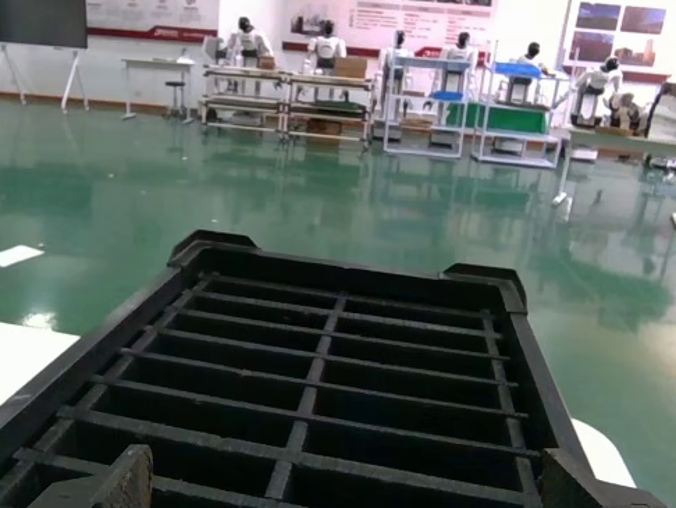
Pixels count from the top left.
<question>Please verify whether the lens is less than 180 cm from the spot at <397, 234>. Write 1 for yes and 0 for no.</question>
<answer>0</answer>
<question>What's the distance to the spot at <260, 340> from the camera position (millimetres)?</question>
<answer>about 465 mm</answer>
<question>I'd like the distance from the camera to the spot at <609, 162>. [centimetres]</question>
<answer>about 623.9 cm</answer>
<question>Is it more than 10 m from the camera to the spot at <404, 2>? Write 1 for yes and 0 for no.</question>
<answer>0</answer>
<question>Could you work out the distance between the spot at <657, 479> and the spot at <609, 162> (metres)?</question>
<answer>about 5.341 m</answer>
